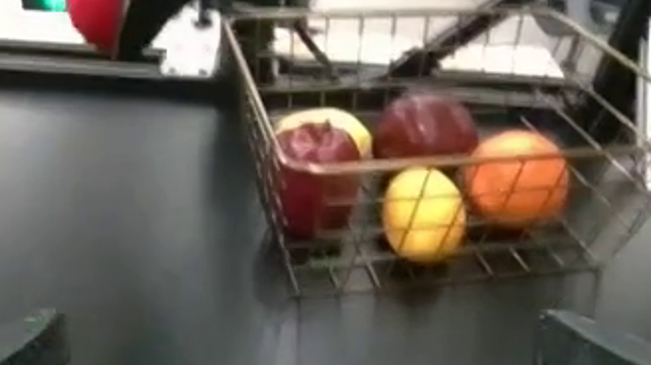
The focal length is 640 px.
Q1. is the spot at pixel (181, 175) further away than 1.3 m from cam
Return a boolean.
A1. False

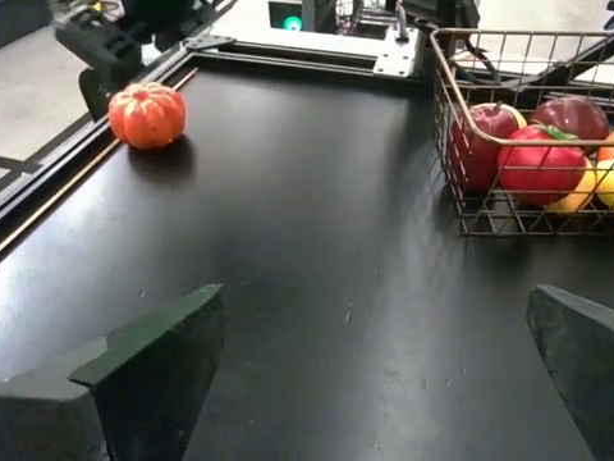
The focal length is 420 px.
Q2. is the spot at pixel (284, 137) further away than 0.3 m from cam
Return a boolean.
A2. True

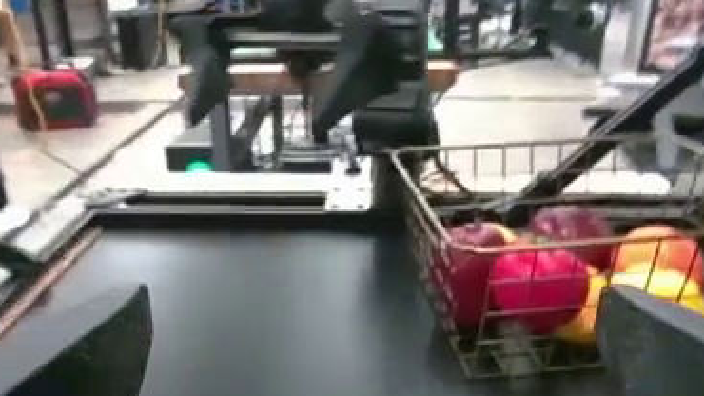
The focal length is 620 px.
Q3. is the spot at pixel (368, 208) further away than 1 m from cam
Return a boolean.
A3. False

